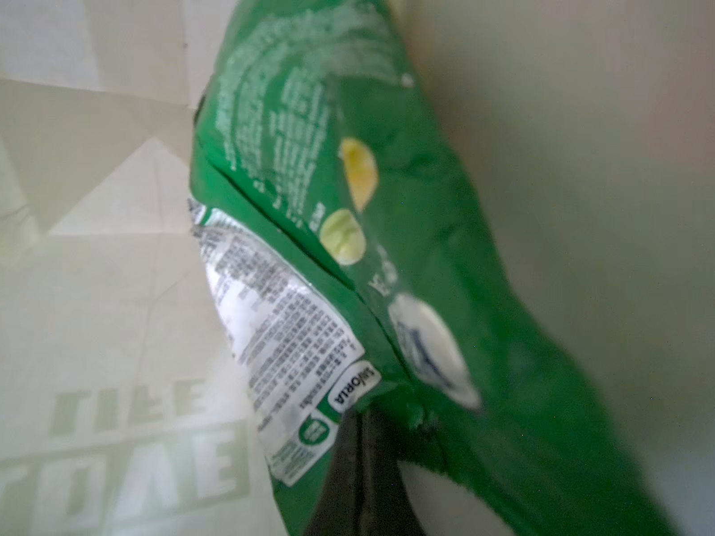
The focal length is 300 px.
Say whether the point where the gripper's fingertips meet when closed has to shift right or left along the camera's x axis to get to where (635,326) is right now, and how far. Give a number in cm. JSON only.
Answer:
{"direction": "right", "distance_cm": 5.5}

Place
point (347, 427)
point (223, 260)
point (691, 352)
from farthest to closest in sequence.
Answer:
point (223, 260), point (347, 427), point (691, 352)

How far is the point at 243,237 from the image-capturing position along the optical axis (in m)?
0.108

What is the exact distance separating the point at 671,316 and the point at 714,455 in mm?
23

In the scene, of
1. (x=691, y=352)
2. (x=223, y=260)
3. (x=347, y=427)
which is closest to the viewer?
(x=691, y=352)

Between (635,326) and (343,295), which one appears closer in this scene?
(635,326)

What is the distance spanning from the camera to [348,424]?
0.085 m

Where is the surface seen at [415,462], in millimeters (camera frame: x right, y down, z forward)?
(17, 51, 87)

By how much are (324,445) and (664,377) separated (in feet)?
0.277

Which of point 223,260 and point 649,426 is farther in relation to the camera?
point 223,260

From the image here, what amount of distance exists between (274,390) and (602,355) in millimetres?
90

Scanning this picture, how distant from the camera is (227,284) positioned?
110 mm

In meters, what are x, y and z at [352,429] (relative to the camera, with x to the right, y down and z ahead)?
(-0.001, 0.041, 0.083)

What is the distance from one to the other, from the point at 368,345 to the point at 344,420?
2.1cm

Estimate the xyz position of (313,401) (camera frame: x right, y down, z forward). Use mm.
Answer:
(-14, 39, 96)

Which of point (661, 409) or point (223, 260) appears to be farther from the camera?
point (223, 260)

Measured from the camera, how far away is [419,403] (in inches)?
3.40

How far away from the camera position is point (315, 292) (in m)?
0.098

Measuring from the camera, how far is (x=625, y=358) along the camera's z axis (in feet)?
0.201

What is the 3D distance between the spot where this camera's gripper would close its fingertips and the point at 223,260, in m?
0.072

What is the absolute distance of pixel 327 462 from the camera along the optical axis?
9.5 centimetres

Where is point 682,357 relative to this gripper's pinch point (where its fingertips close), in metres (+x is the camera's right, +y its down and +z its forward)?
(0.060, -0.032, -0.041)

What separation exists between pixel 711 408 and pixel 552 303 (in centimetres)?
2.8

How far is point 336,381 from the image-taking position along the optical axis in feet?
0.309

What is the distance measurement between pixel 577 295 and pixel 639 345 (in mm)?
13

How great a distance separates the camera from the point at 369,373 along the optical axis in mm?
92
